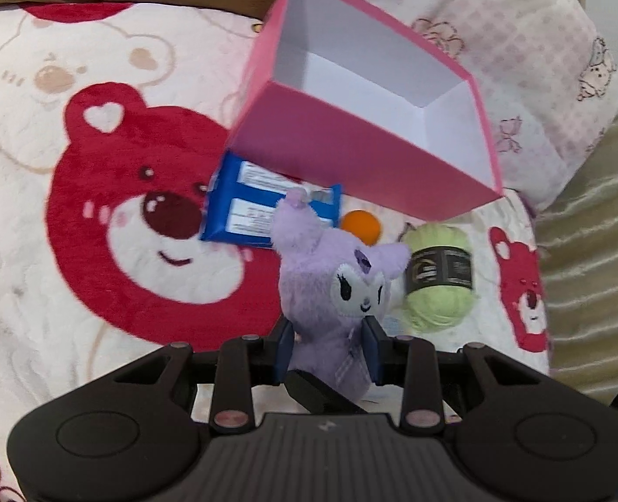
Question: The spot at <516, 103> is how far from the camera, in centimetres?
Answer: It's 37.0 cm away.

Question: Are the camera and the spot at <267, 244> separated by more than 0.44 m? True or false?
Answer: false

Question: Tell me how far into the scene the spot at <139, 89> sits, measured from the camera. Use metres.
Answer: The depth is 0.230 m.

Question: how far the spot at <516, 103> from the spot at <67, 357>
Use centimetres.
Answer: Just about 56.6 cm.

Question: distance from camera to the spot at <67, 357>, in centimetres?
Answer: Close to 14.8 cm.

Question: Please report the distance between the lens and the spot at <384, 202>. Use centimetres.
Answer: Maybe 32.3 cm.

